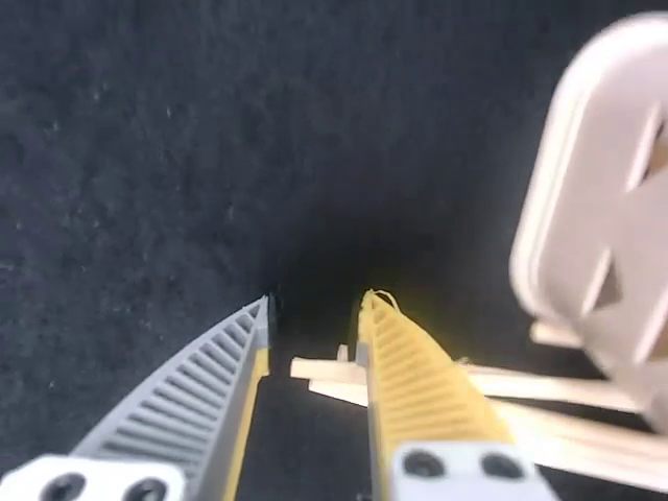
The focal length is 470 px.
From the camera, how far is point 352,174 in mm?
99

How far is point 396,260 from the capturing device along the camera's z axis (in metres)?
0.108

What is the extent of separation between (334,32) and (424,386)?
0.069m

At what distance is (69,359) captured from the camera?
0.117m

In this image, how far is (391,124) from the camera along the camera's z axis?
9.5cm

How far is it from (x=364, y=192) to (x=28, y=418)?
10.5 cm

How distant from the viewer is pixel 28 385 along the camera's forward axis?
120 millimetres

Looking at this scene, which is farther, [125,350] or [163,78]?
[125,350]

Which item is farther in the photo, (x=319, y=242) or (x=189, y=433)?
(x=319, y=242)

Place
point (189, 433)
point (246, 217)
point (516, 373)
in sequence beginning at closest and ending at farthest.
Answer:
point (189, 433) < point (246, 217) < point (516, 373)

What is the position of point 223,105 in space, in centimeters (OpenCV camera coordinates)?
(-1.9, -2.7, 9.2)

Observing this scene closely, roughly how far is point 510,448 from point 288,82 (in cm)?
7.5

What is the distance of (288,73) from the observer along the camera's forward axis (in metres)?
0.090

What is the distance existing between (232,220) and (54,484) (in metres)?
0.056

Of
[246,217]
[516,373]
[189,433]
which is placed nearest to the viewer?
[189,433]

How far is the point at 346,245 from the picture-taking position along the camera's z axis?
0.106 metres

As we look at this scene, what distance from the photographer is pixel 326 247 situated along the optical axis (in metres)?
0.106

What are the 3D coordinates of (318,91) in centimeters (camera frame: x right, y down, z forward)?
(-0.1, -3.0, 9.2)

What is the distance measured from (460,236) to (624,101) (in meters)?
0.040

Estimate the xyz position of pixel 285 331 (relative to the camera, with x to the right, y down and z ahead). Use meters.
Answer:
(-0.009, 0.021, 0.116)

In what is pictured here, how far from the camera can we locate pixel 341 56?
9.0 cm

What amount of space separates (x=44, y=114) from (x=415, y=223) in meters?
0.078

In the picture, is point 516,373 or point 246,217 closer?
point 246,217
